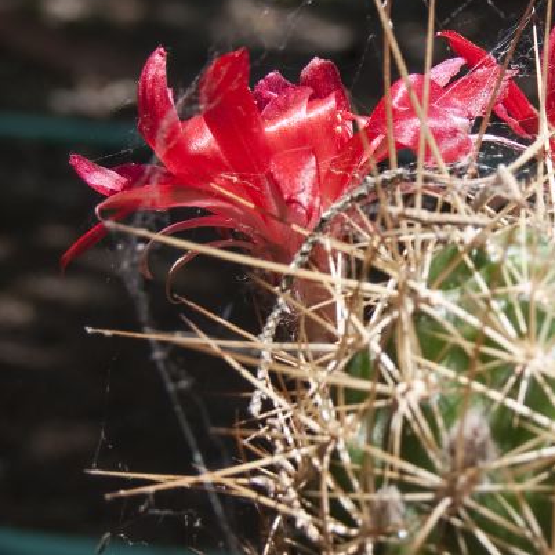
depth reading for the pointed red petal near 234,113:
19 cm.
